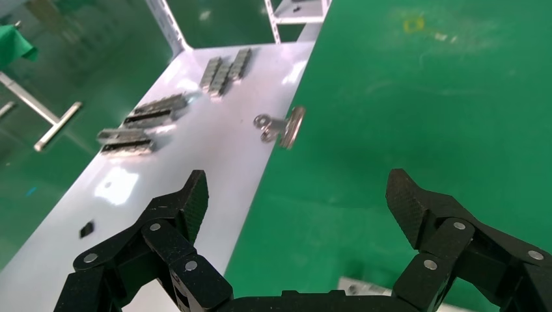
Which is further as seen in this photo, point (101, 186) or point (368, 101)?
point (101, 186)

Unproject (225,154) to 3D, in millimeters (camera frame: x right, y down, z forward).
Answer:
(-84, -8, 466)

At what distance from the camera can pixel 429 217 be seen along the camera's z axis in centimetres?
11.9

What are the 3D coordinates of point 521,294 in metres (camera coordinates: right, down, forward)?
(0.075, 0.042, 0.087)

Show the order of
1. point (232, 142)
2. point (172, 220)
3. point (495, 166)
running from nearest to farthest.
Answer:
point (172, 220) → point (495, 166) → point (232, 142)

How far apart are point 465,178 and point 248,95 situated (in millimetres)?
385

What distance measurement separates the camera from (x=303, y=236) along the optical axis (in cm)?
27.3

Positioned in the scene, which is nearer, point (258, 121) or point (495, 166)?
point (495, 166)

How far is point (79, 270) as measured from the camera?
87mm

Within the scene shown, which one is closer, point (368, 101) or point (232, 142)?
point (368, 101)

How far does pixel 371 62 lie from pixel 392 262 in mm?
278

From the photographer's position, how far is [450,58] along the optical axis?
0.369 meters

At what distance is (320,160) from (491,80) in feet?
0.741

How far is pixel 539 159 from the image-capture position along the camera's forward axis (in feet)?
0.869

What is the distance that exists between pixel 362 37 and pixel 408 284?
43.5 centimetres

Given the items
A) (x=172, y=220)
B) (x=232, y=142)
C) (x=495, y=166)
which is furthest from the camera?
(x=232, y=142)

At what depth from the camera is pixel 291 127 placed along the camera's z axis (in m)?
0.359

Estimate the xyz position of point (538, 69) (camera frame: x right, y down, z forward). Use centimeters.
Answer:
(30.3, -10.4, 32.7)

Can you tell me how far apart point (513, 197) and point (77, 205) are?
0.612 metres

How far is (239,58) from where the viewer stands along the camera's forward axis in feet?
2.019

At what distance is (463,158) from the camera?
0.283 metres

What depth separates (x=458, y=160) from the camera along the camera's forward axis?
0.283 meters

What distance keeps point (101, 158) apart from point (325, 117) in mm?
445
